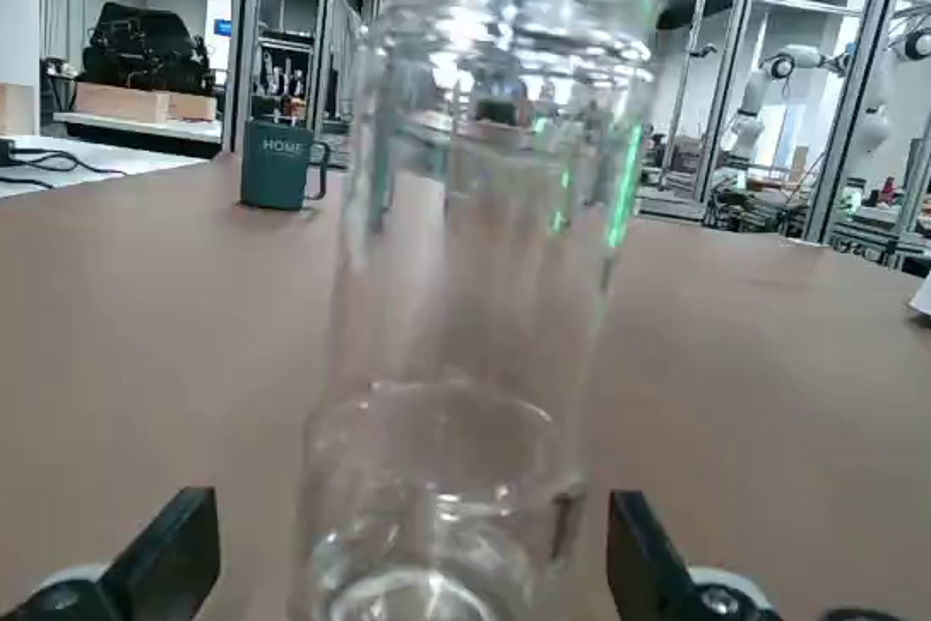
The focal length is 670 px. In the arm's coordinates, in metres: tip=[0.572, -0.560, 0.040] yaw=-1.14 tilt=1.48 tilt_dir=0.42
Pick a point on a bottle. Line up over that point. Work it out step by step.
Bottle: at (445, 358)
Where the gripper would land: (417, 498)
Gap right in the picture ≈ 0.002 m
Gap up in the picture ≈ 0.012 m
Picture right, in the arm's axes = (cos(yaw), sin(yaw)) = (cos(-1.14), sin(-1.14)) = (0.418, -0.909)
Picture up, in the arm's axes = (-sin(yaw), cos(yaw)) = (0.909, 0.418)
Move = gap right × picture right + gap up × picture up = 0.002 × (0.418, -0.909) + 0.012 × (0.909, 0.418) = (0.012, 0.003) m
New position = tip + move = (0.572, -0.560) + (0.012, 0.003) = (0.584, -0.557) m
Length of the move = √(0.012² + 0.003²) = 0.012 m
Lined up to begin with (within 0.02 m)? 0.012 < 0.02, so yes
